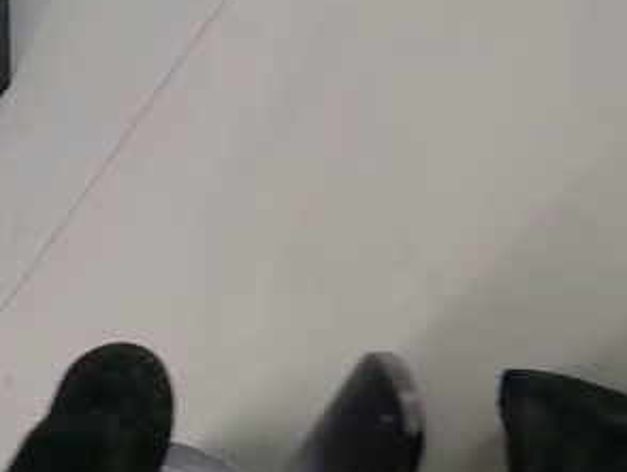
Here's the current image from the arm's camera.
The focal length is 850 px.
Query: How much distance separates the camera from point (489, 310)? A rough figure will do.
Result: 12 centimetres
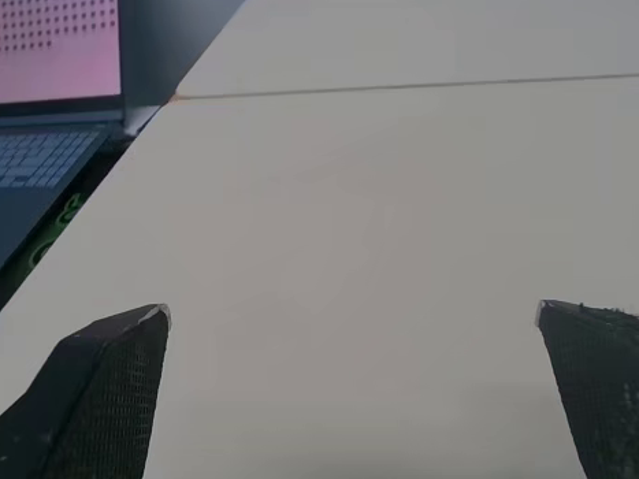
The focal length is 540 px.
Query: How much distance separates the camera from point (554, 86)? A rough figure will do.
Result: 24 centimetres
